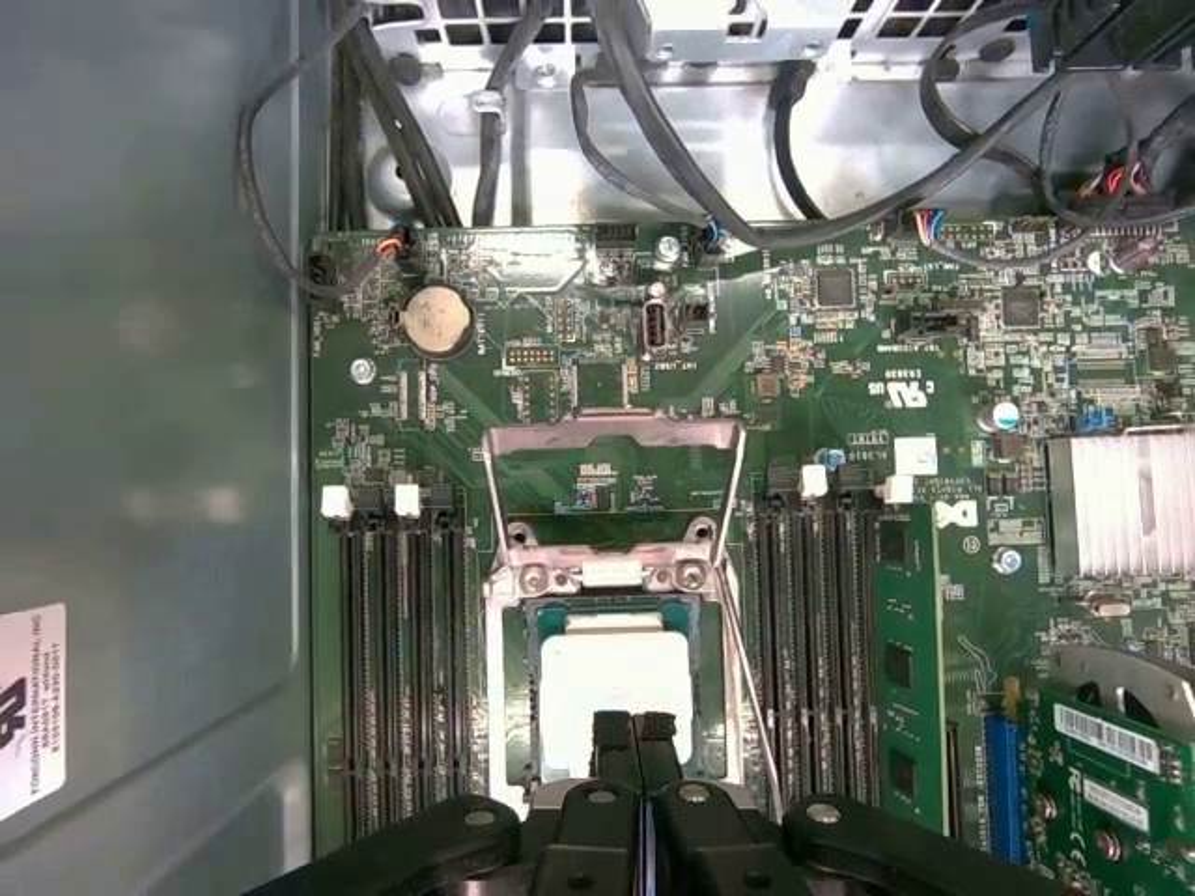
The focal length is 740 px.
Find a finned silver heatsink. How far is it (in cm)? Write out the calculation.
Location: (1123, 490)
Edges: (1120, 435), (1125, 575)
Apparent size = √((1125 - 1120)² + (575 - 435)²) = 140 px
Real size ≈ 4.1 cm
Distance = focal length · real size / apparent size = 740 · 4.1 / 140 = 21.7 cm
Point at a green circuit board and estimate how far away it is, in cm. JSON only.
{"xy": [861, 353], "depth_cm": 22.8}
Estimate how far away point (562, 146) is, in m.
0.245
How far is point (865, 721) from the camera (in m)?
0.218
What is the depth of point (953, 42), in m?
0.234
